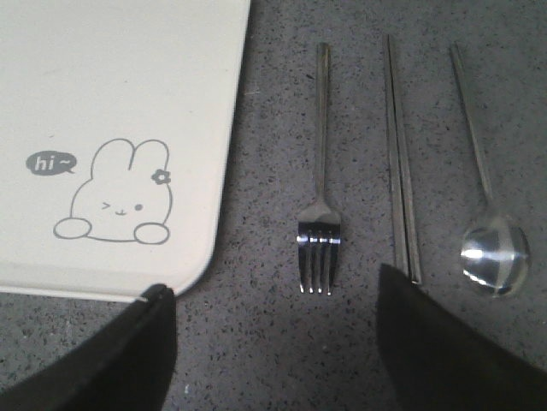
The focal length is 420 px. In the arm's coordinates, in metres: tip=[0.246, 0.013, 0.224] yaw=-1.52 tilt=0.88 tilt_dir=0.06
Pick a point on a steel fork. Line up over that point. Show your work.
Steel fork: pixel (318, 239)
Where the gripper would land: (285, 369)
Error right in the image: about 0.021 m
Error up in the image: about 0.067 m
Image right, in the arm's axes = (cos(yaw), sin(yaw)) = (cos(-1.52), sin(-1.52)) = (0.051, -0.999)
Image up, in the arm's axes = (-sin(yaw), cos(yaw)) = (0.999, 0.051)
Move = error right * image right + error up * image up = 0.021 * (0.051, -0.999) + 0.067 * (0.999, 0.051) = (0.068, -0.018) m
New position = tip + move = (0.246, 0.013) + (0.068, -0.018) = (0.314, -0.005) m
Distance to move = sqrt(0.068^2 + (-0.018)^2) = 0.070 m
Lined up to begin with (within 0.02 m)? 0.070 >= 0.02, so no
